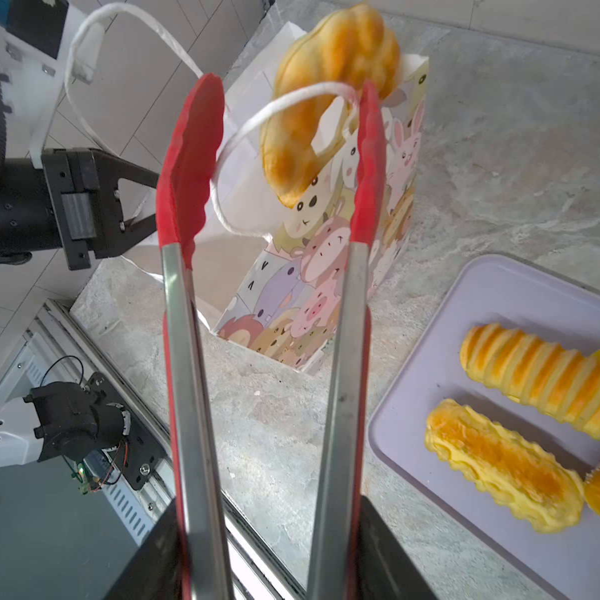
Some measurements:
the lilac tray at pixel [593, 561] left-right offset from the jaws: right: 31.3 cm
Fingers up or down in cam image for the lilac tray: down
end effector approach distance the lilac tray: 12.6 cm
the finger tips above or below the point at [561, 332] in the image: below
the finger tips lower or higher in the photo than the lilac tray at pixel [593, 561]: higher
